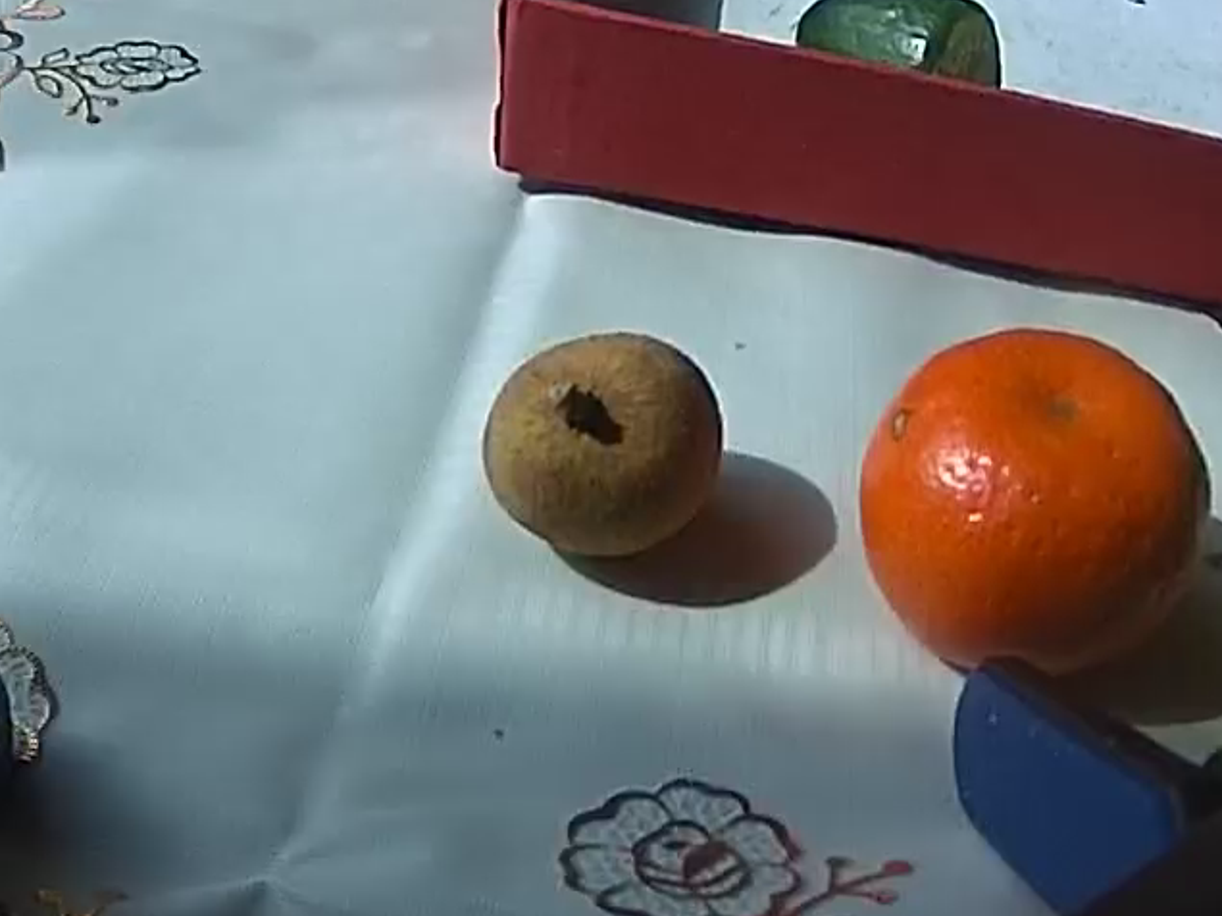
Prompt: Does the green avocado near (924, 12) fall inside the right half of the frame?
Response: Yes

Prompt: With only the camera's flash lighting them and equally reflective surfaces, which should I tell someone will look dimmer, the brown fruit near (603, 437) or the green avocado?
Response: The green avocado

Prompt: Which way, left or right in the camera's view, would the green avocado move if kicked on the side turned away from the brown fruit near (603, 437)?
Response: Left

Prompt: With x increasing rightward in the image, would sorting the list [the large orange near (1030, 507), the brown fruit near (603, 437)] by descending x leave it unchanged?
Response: Yes

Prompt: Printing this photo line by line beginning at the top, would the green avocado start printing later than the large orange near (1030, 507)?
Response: No

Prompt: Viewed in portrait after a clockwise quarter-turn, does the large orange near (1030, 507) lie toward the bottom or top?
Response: Bottom

